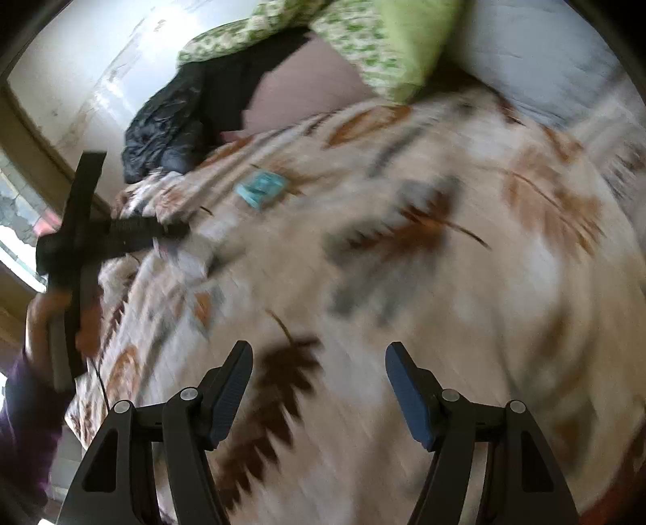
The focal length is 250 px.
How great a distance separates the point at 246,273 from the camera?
0.839ft

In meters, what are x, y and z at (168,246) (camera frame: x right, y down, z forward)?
(-0.175, -0.037, 0.249)

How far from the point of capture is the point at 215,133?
0.511m

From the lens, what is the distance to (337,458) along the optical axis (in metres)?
0.125

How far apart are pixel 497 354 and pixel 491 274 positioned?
0.060 meters

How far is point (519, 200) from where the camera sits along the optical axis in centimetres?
16.6

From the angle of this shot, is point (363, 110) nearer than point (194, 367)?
No

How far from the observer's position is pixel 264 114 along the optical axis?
1.559 feet

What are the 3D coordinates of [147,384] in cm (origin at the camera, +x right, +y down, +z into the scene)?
(-20.1, 12.4, 22.1)

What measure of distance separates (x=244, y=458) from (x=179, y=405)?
12.1 cm

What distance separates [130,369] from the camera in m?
0.251

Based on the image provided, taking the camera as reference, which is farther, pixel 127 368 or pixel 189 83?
pixel 189 83

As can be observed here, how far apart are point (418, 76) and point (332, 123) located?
18.1cm

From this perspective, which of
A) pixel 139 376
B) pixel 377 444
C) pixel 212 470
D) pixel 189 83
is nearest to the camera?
pixel 377 444

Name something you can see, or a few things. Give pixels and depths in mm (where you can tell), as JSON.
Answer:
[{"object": "blanket", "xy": [444, 303], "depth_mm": 156}, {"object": "wall", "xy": [101, 61]}]

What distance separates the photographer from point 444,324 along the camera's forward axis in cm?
14.8

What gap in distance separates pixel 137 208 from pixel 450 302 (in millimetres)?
783

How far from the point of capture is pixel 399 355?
10.1 cm
